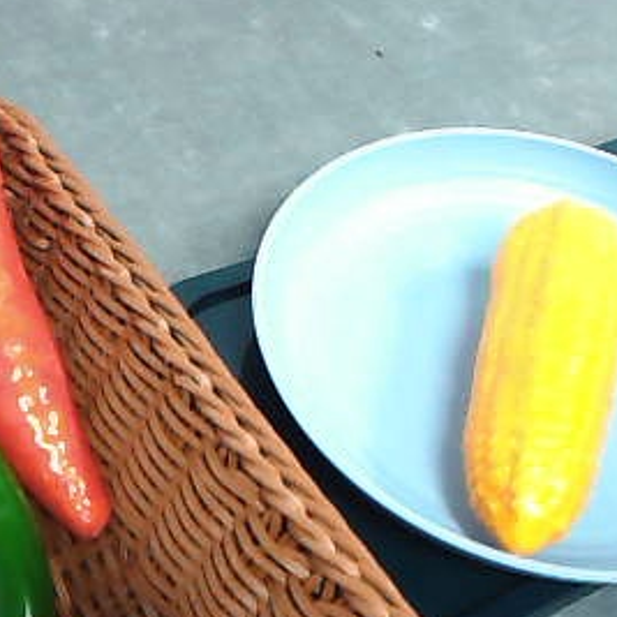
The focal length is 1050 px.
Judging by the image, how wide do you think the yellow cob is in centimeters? about 4.6 cm
